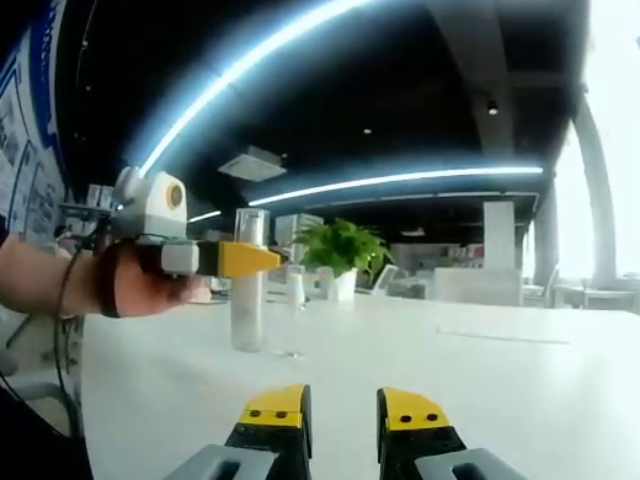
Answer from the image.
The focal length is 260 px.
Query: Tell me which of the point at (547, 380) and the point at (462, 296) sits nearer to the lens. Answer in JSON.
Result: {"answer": "point at (547, 380)"}
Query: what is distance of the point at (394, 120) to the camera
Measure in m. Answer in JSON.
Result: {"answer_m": 2.82}
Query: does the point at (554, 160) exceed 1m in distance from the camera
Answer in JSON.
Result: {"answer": true}
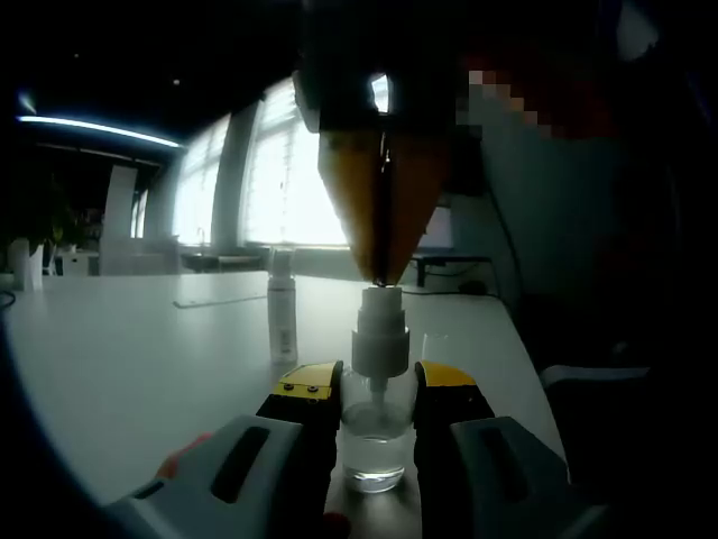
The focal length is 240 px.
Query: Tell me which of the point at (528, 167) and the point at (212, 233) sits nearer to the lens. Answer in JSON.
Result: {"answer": "point at (528, 167)"}
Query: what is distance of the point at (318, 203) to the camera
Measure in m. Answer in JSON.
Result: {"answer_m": 1.72}
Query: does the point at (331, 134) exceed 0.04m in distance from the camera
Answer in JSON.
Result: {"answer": true}
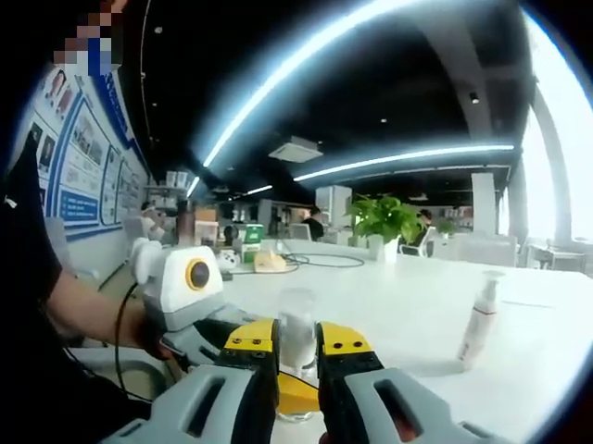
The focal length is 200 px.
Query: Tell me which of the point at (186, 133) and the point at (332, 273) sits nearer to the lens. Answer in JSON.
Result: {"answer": "point at (332, 273)"}
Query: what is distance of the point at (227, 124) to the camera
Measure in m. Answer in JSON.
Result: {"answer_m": 3.03}
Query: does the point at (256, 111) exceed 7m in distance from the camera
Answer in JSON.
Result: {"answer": false}
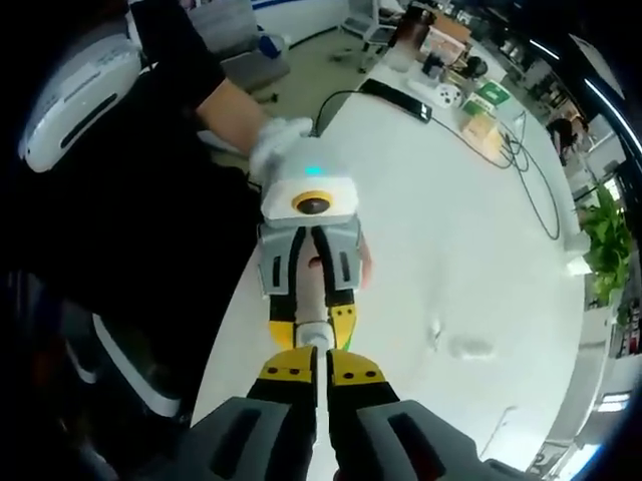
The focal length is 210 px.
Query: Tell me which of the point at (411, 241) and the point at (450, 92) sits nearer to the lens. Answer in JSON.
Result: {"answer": "point at (411, 241)"}
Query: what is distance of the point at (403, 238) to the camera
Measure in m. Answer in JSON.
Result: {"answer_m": 0.29}
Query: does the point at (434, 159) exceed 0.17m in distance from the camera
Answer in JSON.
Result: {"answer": true}
